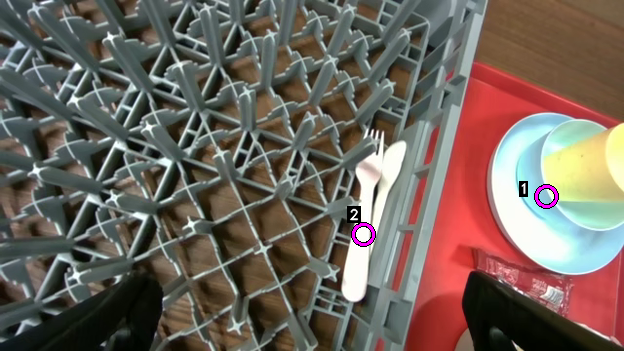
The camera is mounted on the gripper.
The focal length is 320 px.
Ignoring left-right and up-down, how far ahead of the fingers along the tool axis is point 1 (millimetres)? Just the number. 213
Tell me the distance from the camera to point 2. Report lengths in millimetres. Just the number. 287
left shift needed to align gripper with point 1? no
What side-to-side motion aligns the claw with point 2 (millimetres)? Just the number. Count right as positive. 46
